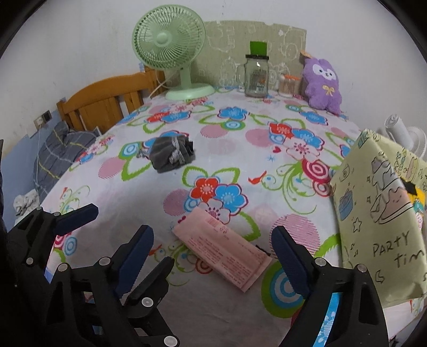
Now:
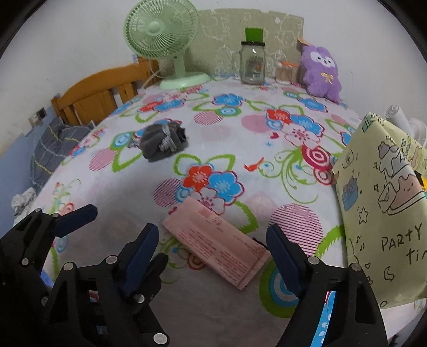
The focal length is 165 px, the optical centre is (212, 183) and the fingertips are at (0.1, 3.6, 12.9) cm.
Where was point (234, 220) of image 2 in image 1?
[238, 229]
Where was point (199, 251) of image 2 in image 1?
[207, 256]
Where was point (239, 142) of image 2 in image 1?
[244, 156]
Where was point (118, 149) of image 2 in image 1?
[127, 158]
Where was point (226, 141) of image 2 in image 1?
[231, 154]
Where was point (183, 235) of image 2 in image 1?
[192, 242]
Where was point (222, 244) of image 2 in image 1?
[228, 251]
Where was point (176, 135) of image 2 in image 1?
[185, 148]
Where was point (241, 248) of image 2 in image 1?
[245, 254]
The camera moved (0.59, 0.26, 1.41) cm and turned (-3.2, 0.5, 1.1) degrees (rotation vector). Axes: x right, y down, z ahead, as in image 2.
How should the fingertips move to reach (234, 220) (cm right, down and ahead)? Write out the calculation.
Same point in image 1: (238, 229)
Lens distortion: small
Corrected for the turn = (238, 229) rotated by (3.2, -0.5, -1.1) degrees = (237, 219)
Parallax in x = 237 - 234 = 3 px, too small to triangulate
Depth by eye ≈ 14.7 cm
Right of the camera = (x - centre x) * depth / focal length = (234 - 212) * 14.7 / 165 = 2.0 cm
Down from the camera = (y - centre y) * depth / focal length = (220 - 183) * 14.7 / 165 = 3.3 cm
Offset = (right, down, depth) - fingertips = (2.0, 3.3, 14.7) - (0.1, 3.6, 12.9) = (1.9, -0.3, 1.8) cm
Between the fingers? no
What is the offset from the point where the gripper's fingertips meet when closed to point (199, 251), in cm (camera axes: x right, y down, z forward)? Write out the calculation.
Same point in image 1: (207, 256)
Lens distortion: small
Corrected for the turn = (207, 256) rotated by (3.2, -0.5, -1.1) degrees = (207, 245)
Parallax in x = 207 - 199 = 8 px, too small to triangulate
Depth by eye ≈ 12.2 cm
Right of the camera ≈ -1.0 cm
Down from the camera ≈ 5.4 cm
Offset = (right, down, depth) - fingertips = (-1.0, 5.4, 12.2) - (0.1, 3.6, 12.9) = (-1.1, 1.8, -0.7) cm
Between the fingers? maybe
